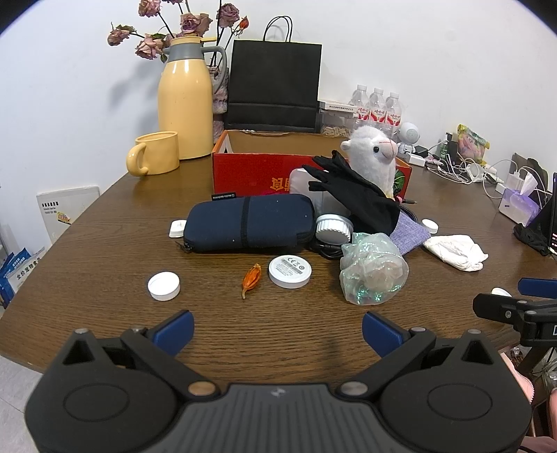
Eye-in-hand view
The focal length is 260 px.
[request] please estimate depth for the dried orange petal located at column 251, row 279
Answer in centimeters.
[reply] About 23.0 centimeters.
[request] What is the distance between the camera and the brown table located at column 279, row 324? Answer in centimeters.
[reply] About 20.2 centimeters.
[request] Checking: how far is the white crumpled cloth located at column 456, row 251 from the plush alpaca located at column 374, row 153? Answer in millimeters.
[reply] About 168 millimeters.
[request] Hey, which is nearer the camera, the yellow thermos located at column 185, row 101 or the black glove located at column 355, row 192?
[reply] The black glove.
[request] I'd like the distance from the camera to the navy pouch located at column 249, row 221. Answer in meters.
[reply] About 0.259 meters.
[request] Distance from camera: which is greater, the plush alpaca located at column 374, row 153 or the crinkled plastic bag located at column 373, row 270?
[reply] The plush alpaca.
